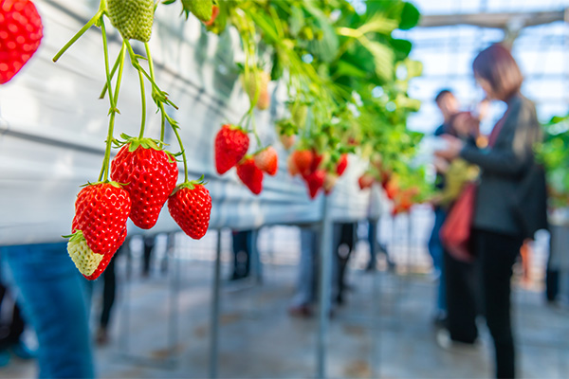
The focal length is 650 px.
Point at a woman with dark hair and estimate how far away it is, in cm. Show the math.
Position in the image: (500, 192)
Endpoints: (500, 45), (500, 377)
Span in pixels = 377 − 45 = 332 px
Physical span ≈ 136.8 cm
Depth = focal length × physical span ÷ span in pixels = 650 × 136.8 ÷ 332 = 267.8 cm
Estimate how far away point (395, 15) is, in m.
1.731
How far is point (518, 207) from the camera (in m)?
2.602
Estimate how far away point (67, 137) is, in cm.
113.1
